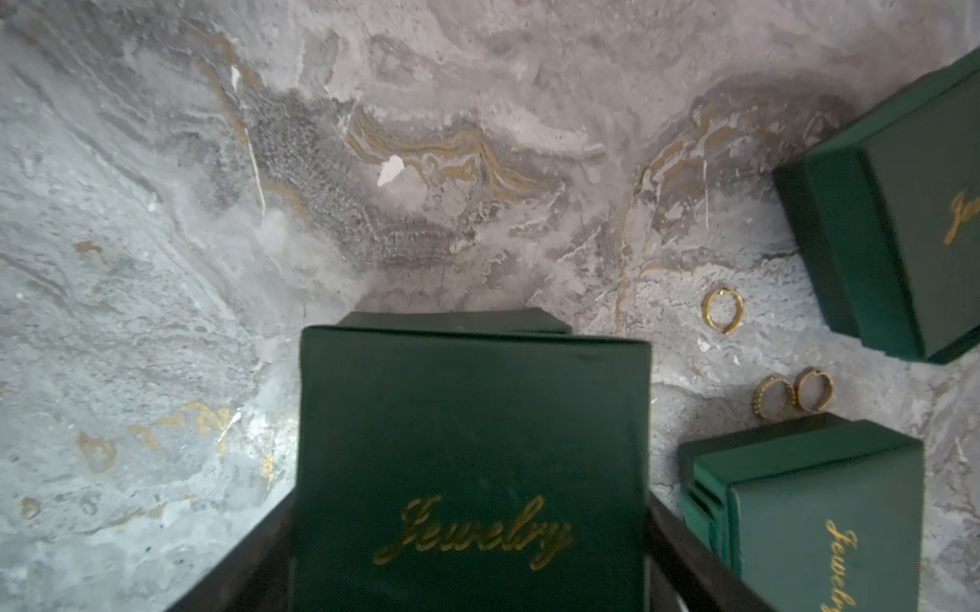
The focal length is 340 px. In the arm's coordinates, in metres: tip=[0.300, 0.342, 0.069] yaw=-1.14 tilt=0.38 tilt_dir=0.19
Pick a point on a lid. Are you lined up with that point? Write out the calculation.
Lid: at (471, 450)
Spot straight below the gripper: (472, 497)
Gap right in the picture ≈ -0.003 m
Gap up in the picture ≈ 0.023 m
Picture right, in the arm's axes = (cos(yaw), sin(yaw)) = (cos(-1.14), sin(-1.14)) = (0.418, -0.909)
Picture up, in the arm's axes = (-sin(yaw), cos(yaw)) = (0.909, 0.418)
Move = gap right · picture right + gap up · picture up = -0.003 · (0.418, -0.909) + 0.023 · (0.909, 0.418) = (0.020, 0.012) m
Target = tip + move = (0.300, 0.342) + (0.020, 0.012) = (0.320, 0.354) m
Length of the move = √(0.020² + 0.012²) = 0.023 m
Lined up (within 0.02 m)? 0.023 ≥ 0.02, so no
